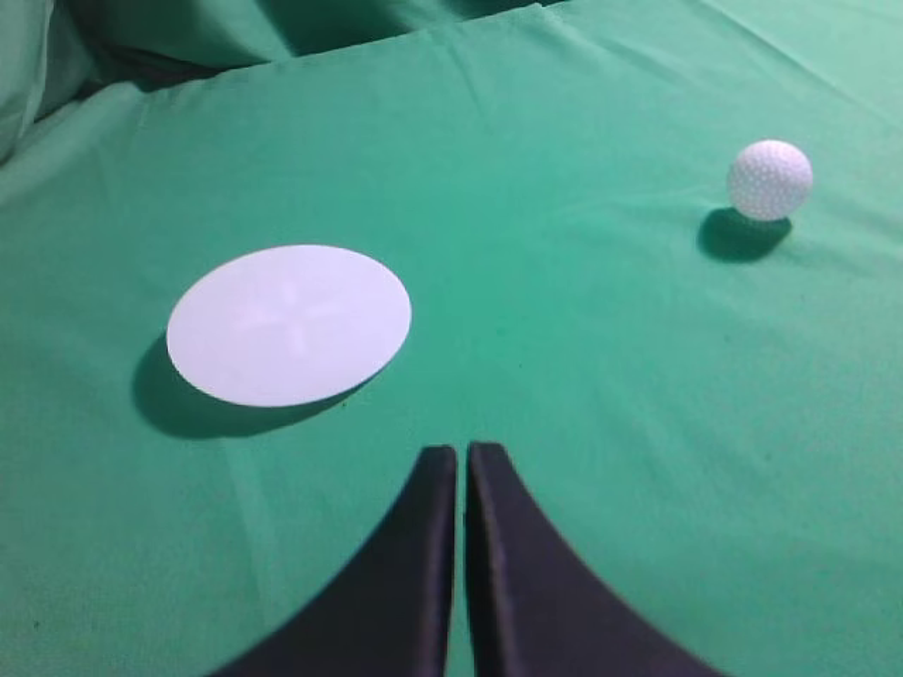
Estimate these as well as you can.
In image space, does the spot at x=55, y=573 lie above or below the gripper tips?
Below
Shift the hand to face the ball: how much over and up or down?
Right by 15.5 cm / up by 1.0 cm
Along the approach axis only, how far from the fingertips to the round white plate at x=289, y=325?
Approx. 22.1 cm
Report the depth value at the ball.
Approx. 34.9 cm
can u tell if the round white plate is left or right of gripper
Left
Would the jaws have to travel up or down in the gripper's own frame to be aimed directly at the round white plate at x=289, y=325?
Down
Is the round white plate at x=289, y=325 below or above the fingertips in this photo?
Above
